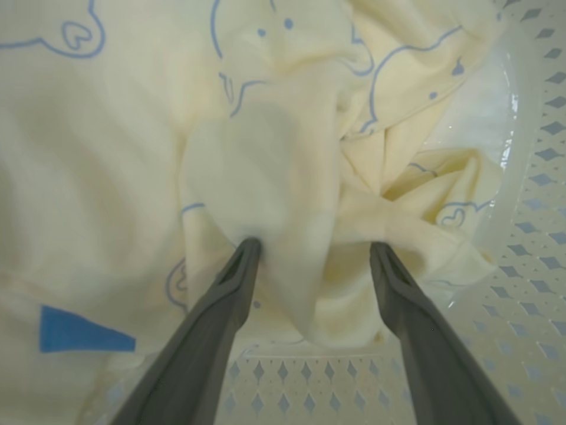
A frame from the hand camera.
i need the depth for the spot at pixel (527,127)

About 0.109 m.

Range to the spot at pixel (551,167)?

About 0.104 m.

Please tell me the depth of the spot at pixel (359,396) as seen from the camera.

About 0.141 m.

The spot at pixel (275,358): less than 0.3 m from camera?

Yes.

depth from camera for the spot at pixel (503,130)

About 0.120 m.

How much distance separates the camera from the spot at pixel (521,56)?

About 0.103 m.

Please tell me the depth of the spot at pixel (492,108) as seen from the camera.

About 0.119 m.

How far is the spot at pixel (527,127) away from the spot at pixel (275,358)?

About 0.162 m.

